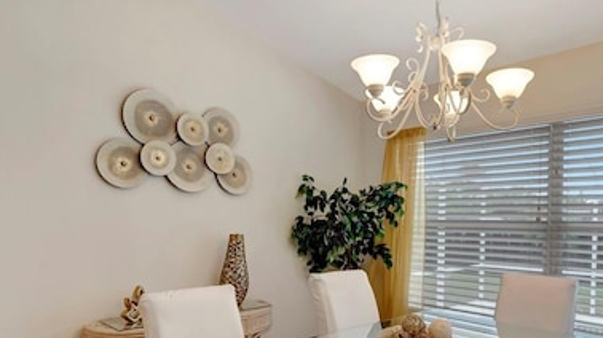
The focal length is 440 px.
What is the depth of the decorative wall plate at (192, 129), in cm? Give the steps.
Edge pixels: (191, 112), (192, 146)
Physical size: about 21.7 cm
Size in pixels = sqrt((192 - 191)^2 + (146 - 112)^2) = 34 px
Distance = focal length * physical size / size in pixels = 440 * 21.7 / 34 = 280.8 cm
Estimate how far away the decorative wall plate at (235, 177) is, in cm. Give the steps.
Edge pixels: (220, 188), (247, 161)
Physical size: about 27.1 cm
Size in pixels = sqrt((247 - 220)^2 + (188 - 161)^2) = 38 px
Distance = focal length * physical size / size in pixels = 440 * 27.1 / 38 = 313.8 cm
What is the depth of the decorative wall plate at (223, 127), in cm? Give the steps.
Edge pixels: (220, 107), (220, 143)
Physical size: about 24.4 cm
Size in pixels = 143 - 107 = 36 px
Distance = focal length * physical size / size in pixels = 440 * 24.4 / 36 = 298.2 cm
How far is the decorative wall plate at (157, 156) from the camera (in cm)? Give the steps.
Edge pixels: (139, 158), (176, 158)
Physical size: about 22.8 cm
Size in pixels = 176 - 139 = 37 px
Distance = focal length * physical size / size in pixels = 440 * 22.8 / 37 = 271.1 cm
